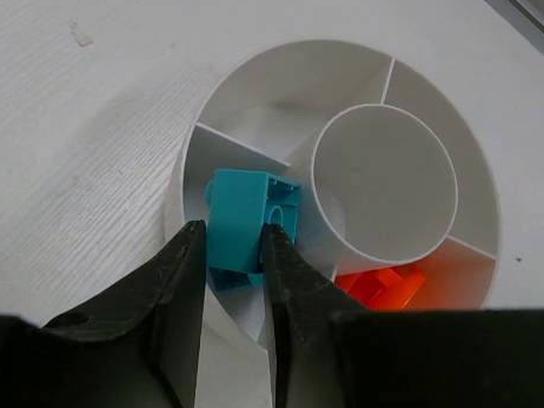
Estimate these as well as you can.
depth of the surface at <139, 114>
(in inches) approx. 10.6 in
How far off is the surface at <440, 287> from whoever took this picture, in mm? approx. 222 mm
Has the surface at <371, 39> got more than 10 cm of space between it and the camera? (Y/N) Y
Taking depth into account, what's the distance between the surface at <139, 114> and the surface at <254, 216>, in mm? approx. 154 mm
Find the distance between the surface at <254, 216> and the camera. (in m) approx. 0.145 m
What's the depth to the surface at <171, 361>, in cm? approx. 9.2 cm
